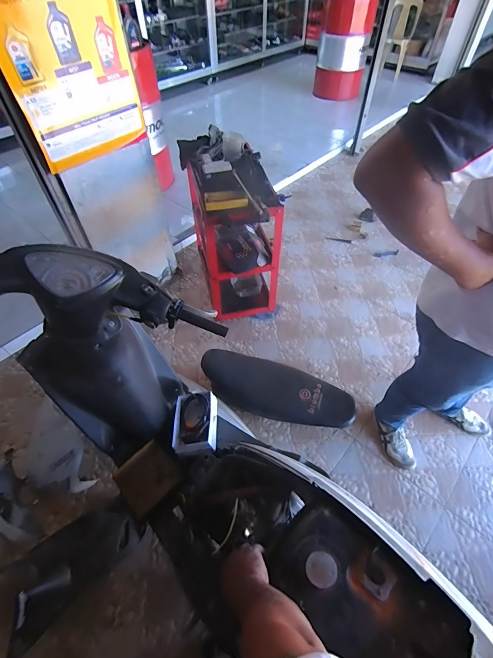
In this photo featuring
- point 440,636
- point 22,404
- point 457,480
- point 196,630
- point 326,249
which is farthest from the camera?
point 326,249

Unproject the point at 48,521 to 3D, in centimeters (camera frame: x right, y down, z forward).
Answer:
(-76.9, 74.6, 128.4)

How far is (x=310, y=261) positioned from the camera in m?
2.327

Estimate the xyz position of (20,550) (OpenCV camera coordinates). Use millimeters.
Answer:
(-831, 815, 1219)

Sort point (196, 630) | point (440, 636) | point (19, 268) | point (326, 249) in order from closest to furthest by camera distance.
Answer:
point (440, 636)
point (19, 268)
point (196, 630)
point (326, 249)

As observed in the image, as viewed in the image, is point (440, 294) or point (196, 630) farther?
point (196, 630)

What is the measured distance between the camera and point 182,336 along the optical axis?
198.4 cm

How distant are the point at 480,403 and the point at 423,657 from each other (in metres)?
1.459

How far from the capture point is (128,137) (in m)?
1.475

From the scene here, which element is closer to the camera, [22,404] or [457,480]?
[457,480]

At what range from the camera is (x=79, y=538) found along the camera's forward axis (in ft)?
4.017

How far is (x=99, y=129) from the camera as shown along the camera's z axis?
135.0cm

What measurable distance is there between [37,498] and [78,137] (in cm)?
145.3

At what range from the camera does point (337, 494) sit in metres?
0.723

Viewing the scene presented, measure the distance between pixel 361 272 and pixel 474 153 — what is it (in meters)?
1.896

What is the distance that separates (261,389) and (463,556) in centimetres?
101.0

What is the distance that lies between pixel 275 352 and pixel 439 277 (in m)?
1.124

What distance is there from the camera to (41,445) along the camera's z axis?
125.8 centimetres

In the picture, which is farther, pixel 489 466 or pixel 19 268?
pixel 489 466

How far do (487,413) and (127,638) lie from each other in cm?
178.2

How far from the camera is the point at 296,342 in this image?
1.885 m

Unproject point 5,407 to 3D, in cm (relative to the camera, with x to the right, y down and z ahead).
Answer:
(-117.6, 38.2, 161.5)

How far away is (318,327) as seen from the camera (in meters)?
1.959
